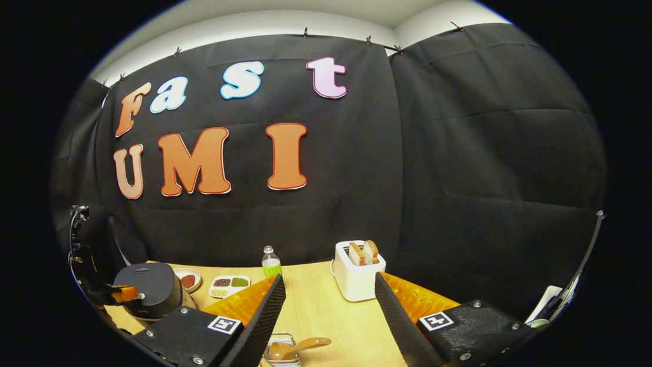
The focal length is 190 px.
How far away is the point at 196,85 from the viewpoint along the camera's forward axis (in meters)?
0.612

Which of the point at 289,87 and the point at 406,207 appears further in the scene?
the point at 406,207

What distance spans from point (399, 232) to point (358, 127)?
0.629m

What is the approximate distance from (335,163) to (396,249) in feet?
1.990

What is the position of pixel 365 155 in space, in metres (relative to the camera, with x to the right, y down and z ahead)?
(0.183, -0.147, 0.845)

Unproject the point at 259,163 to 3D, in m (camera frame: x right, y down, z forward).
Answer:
(-0.278, -0.095, 0.746)

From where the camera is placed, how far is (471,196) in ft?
1.818

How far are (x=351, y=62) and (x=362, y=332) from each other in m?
1.251

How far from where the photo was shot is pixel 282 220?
0.793m

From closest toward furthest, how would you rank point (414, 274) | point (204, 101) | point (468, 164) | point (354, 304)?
point (354, 304) → point (468, 164) → point (204, 101) → point (414, 274)

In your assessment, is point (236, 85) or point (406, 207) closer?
point (236, 85)

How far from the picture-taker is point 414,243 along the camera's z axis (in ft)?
2.577

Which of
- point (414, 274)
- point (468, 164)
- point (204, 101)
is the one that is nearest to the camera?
point (468, 164)

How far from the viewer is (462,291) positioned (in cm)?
49.7

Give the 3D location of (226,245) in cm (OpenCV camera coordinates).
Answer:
(-45.9, 31.5, 73.6)

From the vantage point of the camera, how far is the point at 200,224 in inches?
27.35

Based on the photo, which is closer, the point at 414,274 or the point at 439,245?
the point at 439,245

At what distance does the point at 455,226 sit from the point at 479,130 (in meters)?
0.446

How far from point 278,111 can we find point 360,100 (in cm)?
39.1

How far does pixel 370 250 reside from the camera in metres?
0.500

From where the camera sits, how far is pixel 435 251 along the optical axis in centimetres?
67.3

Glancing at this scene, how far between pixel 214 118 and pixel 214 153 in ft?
0.591

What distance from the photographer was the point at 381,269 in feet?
1.494
